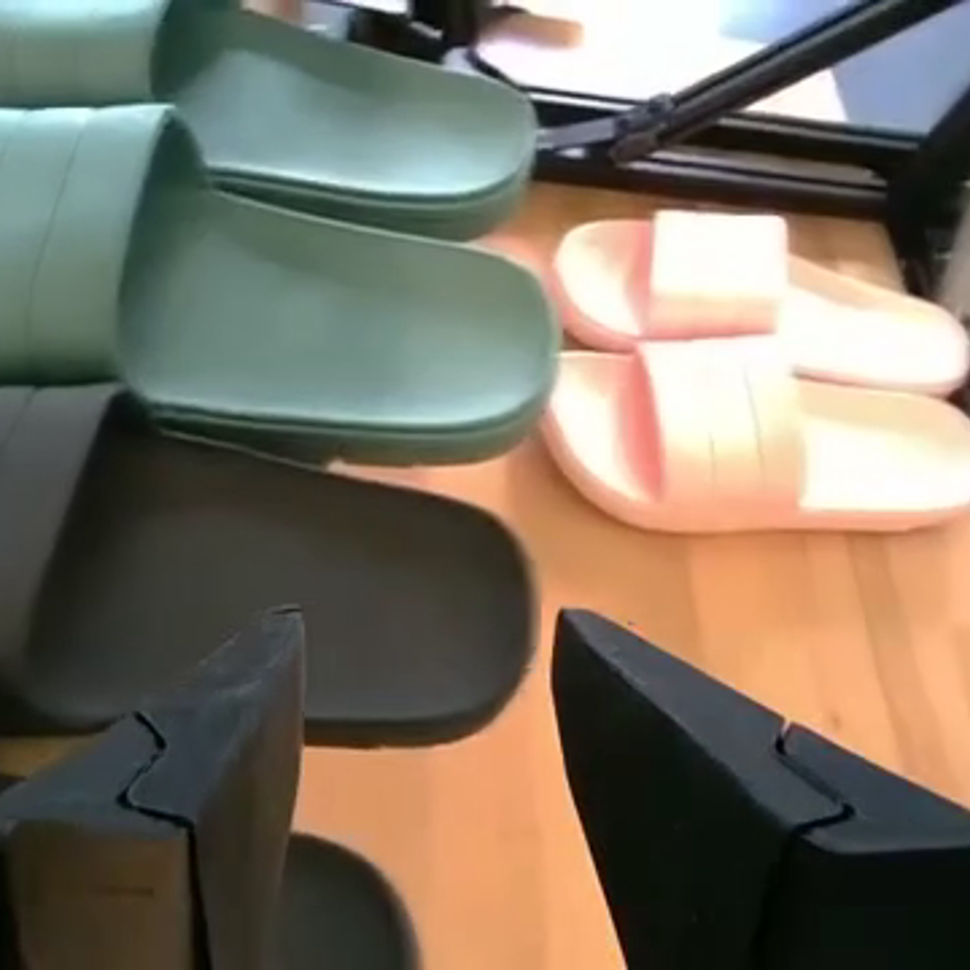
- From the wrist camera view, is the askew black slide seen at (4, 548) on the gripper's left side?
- Yep.
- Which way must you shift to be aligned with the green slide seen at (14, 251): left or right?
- Left.
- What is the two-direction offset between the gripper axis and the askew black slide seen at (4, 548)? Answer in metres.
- The alignment correction needed for the askew black slide seen at (4, 548) in the end effector's frame is 0.093 metres to the left and 0.026 metres down.
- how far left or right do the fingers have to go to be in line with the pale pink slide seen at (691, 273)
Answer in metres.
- For the pale pink slide seen at (691, 273): 0.178 metres to the right.
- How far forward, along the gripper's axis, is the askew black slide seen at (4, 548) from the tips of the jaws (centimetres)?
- About 9.1 centimetres, forward only.
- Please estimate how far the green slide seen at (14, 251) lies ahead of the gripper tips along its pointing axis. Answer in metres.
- About 0.150 metres, forward only.
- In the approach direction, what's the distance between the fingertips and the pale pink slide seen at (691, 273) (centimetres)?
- Something like 40.9 centimetres.
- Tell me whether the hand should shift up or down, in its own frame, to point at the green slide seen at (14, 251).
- In the end effector's frame, the vertical direction toward the green slide seen at (14, 251) is up.
